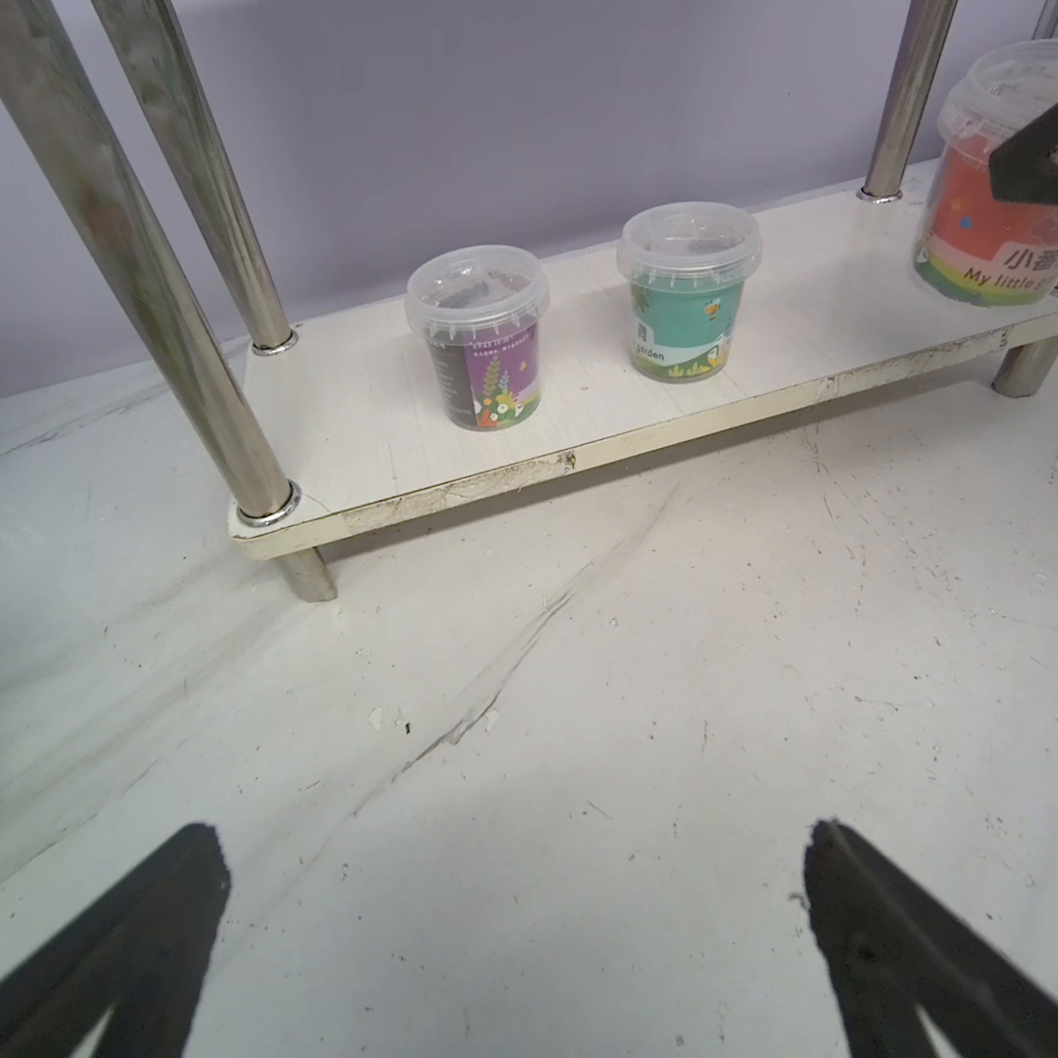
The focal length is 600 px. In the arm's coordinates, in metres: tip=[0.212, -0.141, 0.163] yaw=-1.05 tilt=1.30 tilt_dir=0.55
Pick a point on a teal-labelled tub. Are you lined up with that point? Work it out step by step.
Teal-labelled tub: pixel (687, 304)
Going straight down, the gripper lands at: (568, 1038)
Gap right in the picture ≈ 0.077 m
Gap up in the picture ≈ 0.241 m
Picture right, in the arm's axes = (cos(yaw), sin(yaw)) = (cos(-1.05), sin(-1.05)) = (0.498, -0.867)
Picture up, in the arm's axes = (-sin(yaw), cos(yaw)) = (0.867, 0.498)
Move = gap right · picture right + gap up · picture up = 0.077 · (0.498, -0.867) + 0.241 · (0.867, 0.498) = (0.247, 0.053) m
New position = tip + move = (0.212, -0.141) + (0.247, 0.053) = (0.459, -0.088) m
Length of the move = √(0.247² + 0.053²) = 0.253 m
Lined up (within 0.02 m)? 0.253 ≥ 0.02, so no
